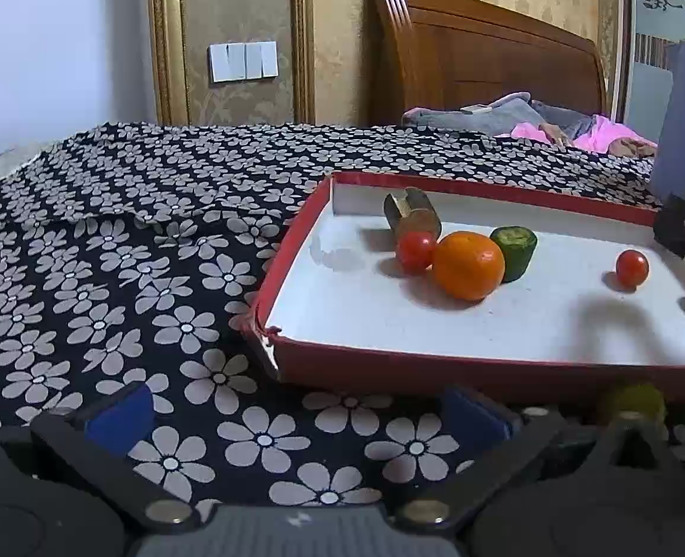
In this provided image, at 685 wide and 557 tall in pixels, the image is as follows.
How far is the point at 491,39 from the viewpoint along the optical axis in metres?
1.379

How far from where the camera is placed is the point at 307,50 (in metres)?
1.008

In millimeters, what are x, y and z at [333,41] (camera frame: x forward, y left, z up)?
(1095, 11, 653)

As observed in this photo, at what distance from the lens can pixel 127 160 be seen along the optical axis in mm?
501

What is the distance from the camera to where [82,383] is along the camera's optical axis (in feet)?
0.588

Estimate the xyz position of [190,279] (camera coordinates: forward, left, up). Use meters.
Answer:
(0.261, 0.093, 0.000)

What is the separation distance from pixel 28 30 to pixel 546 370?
104.5 cm

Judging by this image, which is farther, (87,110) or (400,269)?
(87,110)

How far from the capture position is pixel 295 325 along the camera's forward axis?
0.747 feet

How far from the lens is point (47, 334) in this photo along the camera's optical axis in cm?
21.2

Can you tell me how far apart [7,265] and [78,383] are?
0.182 metres

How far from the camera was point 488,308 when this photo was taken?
0.251 m

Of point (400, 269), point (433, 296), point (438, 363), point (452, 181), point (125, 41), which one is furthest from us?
point (125, 41)

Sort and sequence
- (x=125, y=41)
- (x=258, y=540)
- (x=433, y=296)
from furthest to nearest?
(x=125, y=41) > (x=433, y=296) > (x=258, y=540)

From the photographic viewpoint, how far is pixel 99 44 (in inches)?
30.31

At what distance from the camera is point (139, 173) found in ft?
1.524

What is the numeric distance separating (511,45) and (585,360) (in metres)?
1.650

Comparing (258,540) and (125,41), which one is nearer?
(258,540)

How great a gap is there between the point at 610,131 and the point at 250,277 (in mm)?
1797

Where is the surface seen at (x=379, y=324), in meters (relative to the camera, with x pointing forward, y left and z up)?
(0.236, -0.020, -0.025)

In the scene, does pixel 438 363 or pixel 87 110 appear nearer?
pixel 438 363

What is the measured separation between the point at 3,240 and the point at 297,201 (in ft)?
0.902

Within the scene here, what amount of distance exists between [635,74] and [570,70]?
59.43 inches
